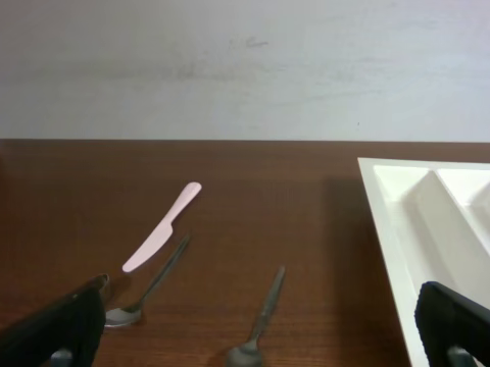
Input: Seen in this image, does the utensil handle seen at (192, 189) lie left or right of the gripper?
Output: left
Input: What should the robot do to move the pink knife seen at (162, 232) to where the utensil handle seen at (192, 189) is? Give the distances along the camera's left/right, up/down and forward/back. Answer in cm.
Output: right: 1.8 cm, up: 4.9 cm and forward: 7.8 cm
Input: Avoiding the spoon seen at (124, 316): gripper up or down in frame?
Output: up
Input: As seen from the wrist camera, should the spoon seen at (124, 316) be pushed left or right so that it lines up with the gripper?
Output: right
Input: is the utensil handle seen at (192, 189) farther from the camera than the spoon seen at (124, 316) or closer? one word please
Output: farther
